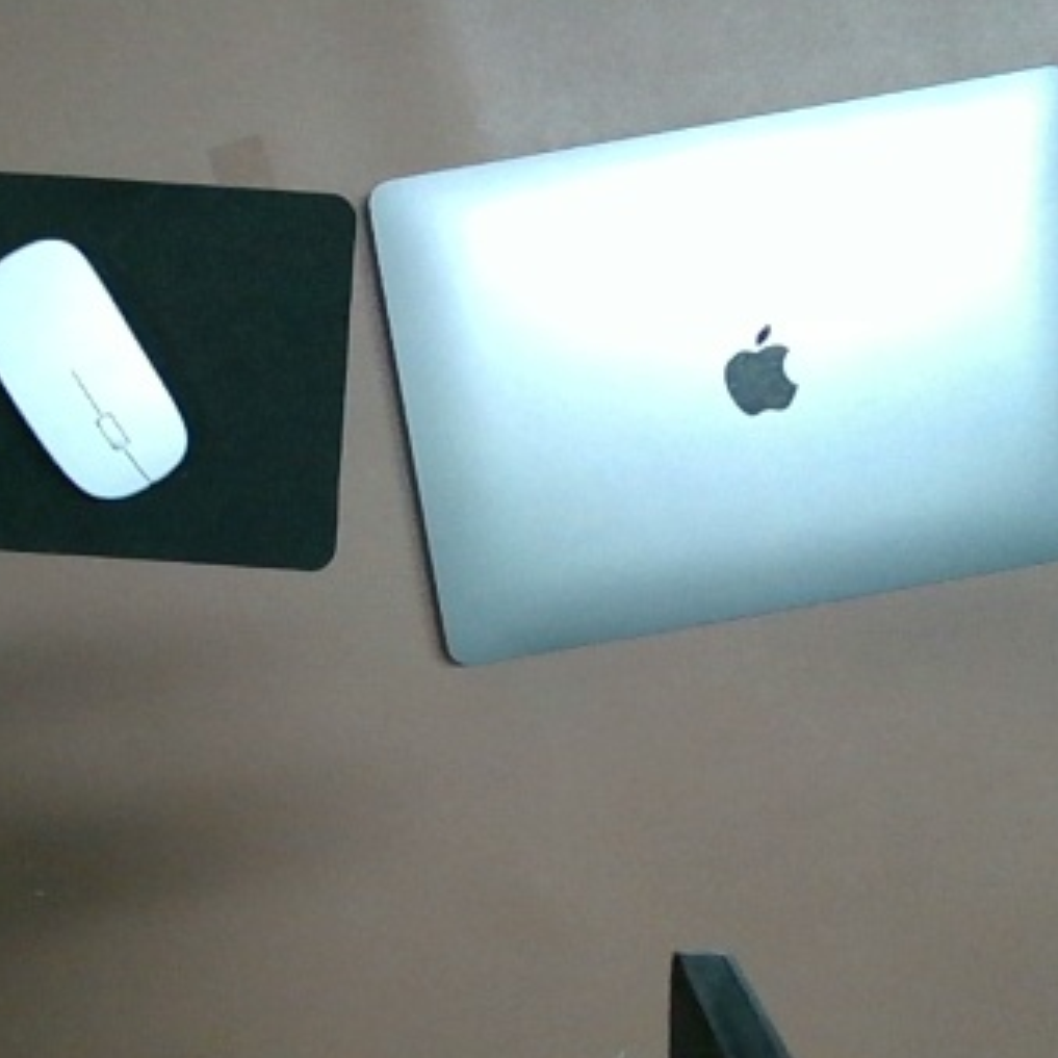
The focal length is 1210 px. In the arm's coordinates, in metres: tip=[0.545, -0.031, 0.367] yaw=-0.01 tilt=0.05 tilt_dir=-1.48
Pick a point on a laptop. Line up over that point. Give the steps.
Laptop: pixel (744, 366)
Going straight down, the gripper lands at: (370, 558)
Offset right in the picture ≈ 0.162 m
Offset up in the picture ≈ 0.081 m
Picture right, in the arm's axes = (cos(yaw), sin(yaw)) = (cos(-0.01), sin(-0.01)) = (1.000, -0.010)
Picture up, in the arm's axes = (-sin(yaw), cos(yaw)) = (0.010, 1.000)
Move = offset right × picture right + offset up × picture up = 0.162 × (1.000, -0.010) + 0.081 × (0.010, 1.000) = (0.163, 0.079) m
New position = tip + move = (0.545, -0.031) + (0.163, 0.079) = (0.708, 0.048) m
Length of the move = √(0.163² + 0.079²) = 0.181 m
Lined up already (within 0.02 m)? 0.181 ≥ 0.02, so no
